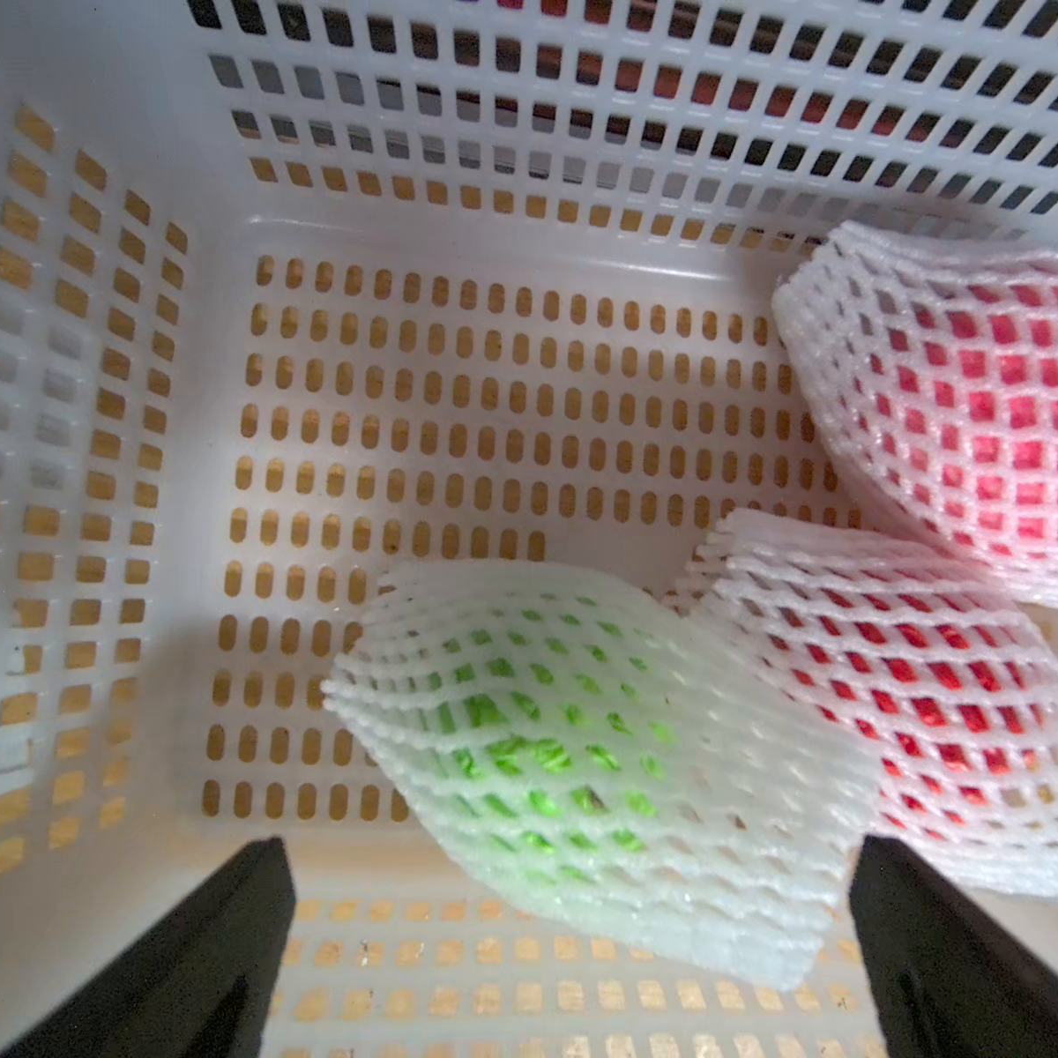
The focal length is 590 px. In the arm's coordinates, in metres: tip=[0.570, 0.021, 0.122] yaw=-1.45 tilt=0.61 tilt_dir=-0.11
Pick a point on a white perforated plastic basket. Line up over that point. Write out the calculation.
White perforated plastic basket: at (184, 306)
Going straight down, the gripper lands at: (542, 818)
Error right in the picture ~ -0.103 m
Error up in the picture ~ 0.126 m
Picture right, in the arm's axes = (cos(yaw), sin(yaw)) = (cos(-1.45), sin(-1.45)) = (0.121, -0.993)
Picture up, in the arm's axes = (-sin(yaw), cos(yaw)) = (0.993, 0.121)
Move = error right * picture right + error up * picture up = -0.103 * (0.121, -0.993) + 0.126 * (0.993, 0.121) = (0.113, 0.118) m
Goal = tip + move = (0.570, 0.021) + (0.113, 0.118) = (0.683, 0.139) m
Length of the move = sqrt(0.113**2 + 0.118**2) = 0.163 m
Lined up already (within 0.02 m)? 0.163 >= 0.02, so no
